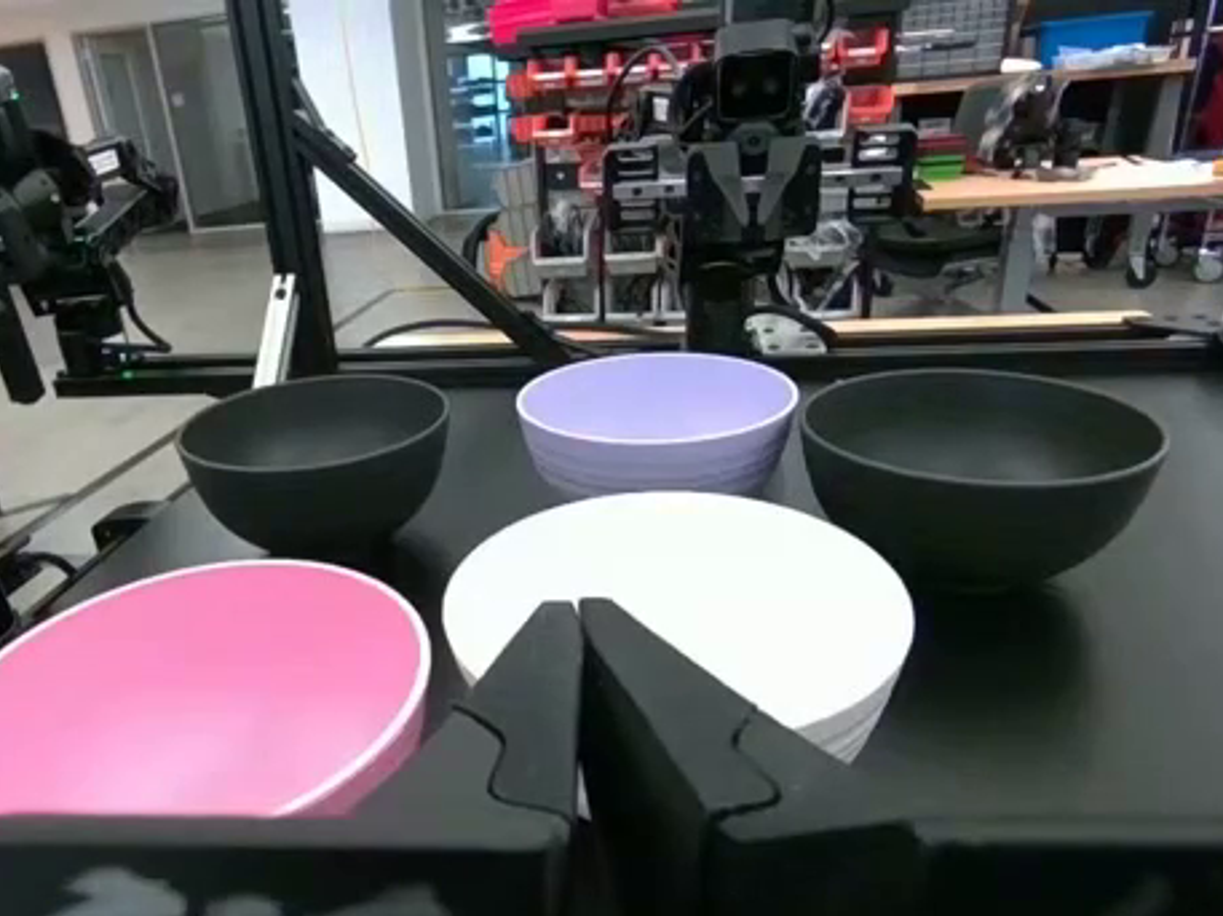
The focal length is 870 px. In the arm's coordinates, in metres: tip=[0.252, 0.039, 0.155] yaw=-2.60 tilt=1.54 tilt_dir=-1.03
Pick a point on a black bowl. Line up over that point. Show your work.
Black bowl: pixel (1015, 491)
Going straight down, the gripper lands: below the image
Gap right in the image ~ 0.183 m
Gap up in the image ~ 0.211 m
Image right, in the arm's axes = (cos(yaw), sin(yaw)) = (cos(-2.60), sin(-2.60)) = (-0.857, -0.516)
Image up, in the arm's axes = (-sin(yaw), cos(yaw)) = (0.516, -0.857)
Move = gap right * image right + gap up * image up = 0.183 * (-0.857, -0.516) + 0.211 * (0.516, -0.857) = (-0.048, -0.275) m
New position = tip + move = (0.252, 0.039) + (-0.048, -0.275) = (0.204, -0.236) m
Distance to move = sqrt((-0.048)**2 + (-0.275)**2) = 0.279 m
Already lined up (within 0.02 m)? 0.279 >= 0.02, so no
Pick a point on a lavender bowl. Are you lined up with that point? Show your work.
Lavender bowl: pixel (713, 397)
Going straight down, the gripper lands: below the image
Gap right in the image ~ 0.110 m
Gap up in the image ~ 0.395 m
Image right, in the arm's axes = (cos(yaw), sin(yaw)) = (cos(-2.60), sin(-2.60)) = (-0.857, -0.516)
Image up, in the arm's axes = (-sin(yaw), cos(yaw)) = (0.516, -0.857)
Move = gap right * image right + gap up * image up = 0.110 * (-0.857, -0.516) + 0.395 * (0.516, -0.857) = (0.110, -0.395) m
New position = tip + move = (0.252, 0.039) + (0.110, -0.395) = (0.362, -0.356) m
Distance to move = sqrt(0.110**2 + (-0.395)**2) = 0.410 m
Lined up (within 0.02 m)? 0.410 >= 0.02, so no
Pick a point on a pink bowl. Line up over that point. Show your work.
Pink bowl: pixel (212, 695)
Going straight down, the gripper lands: below the image
Gap right in the image ~ -0.131 m
Gap up in the image ~ 0.185 m
Image right, in the arm's axes = (cos(yaw), sin(yaw)) = (cos(-2.60), sin(-2.60)) = (-0.857, -0.516)
Image up, in the arm's axes = (-sin(yaw), cos(yaw)) = (0.516, -0.857)
Move = gap right * image right + gap up * image up = -0.131 * (-0.857, -0.516) + 0.185 * (0.516, -0.857) = (0.208, -0.091) m
New position = tip + move = (0.252, 0.039) + (0.208, -0.091) = (0.460, -0.052) m
Distance to move = sqrt(0.208**2 + (-0.091)**2) = 0.227 m
Already lined up (within 0.02 m)? 0.227 >= 0.02, so no
